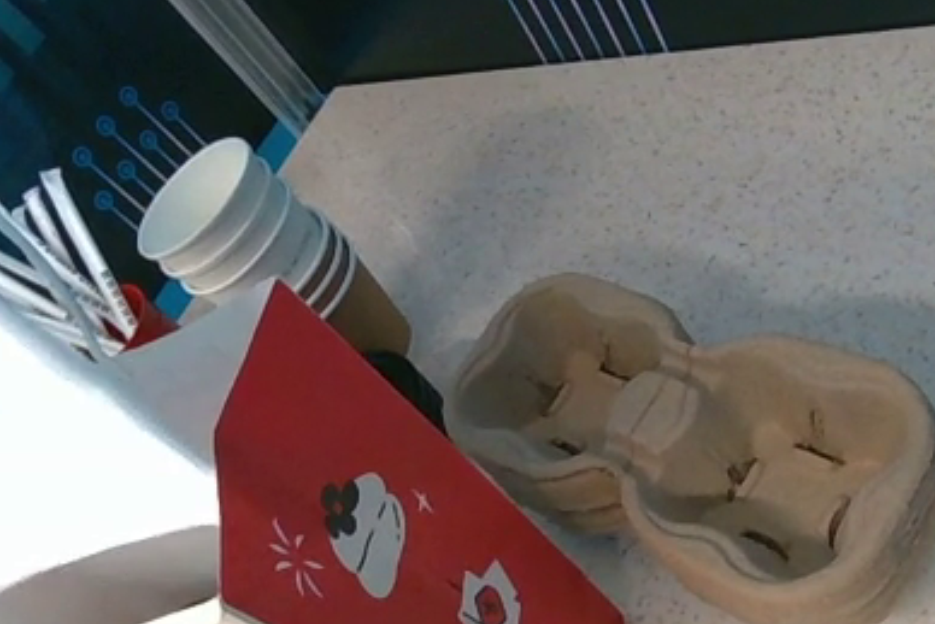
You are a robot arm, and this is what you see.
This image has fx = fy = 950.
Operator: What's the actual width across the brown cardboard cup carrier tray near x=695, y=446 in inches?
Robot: Approx. 3.8 in.
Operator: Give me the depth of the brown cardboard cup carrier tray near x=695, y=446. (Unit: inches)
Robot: Approx. 15.2 in.
